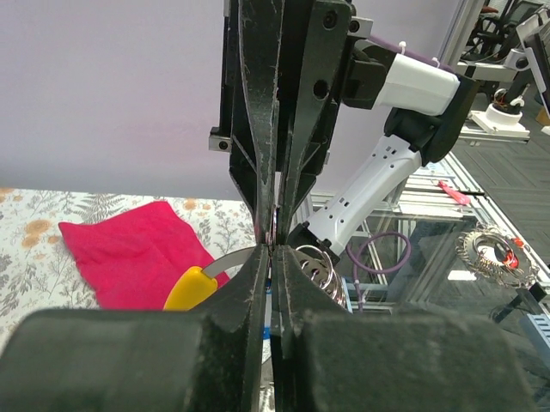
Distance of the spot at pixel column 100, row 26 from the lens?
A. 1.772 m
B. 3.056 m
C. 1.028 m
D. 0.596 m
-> D
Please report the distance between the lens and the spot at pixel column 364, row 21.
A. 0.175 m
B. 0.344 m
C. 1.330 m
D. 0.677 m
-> A
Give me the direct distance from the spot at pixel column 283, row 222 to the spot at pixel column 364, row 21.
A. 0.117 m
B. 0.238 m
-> A
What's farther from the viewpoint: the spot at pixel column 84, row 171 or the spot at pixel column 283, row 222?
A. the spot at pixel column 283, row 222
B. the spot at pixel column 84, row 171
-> B
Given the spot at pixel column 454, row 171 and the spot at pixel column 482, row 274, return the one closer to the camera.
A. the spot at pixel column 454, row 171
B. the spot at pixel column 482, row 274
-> B
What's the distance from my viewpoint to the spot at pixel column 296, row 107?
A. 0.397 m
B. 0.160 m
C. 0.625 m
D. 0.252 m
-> B
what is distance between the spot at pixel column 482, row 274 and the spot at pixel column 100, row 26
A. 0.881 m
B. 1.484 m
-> A
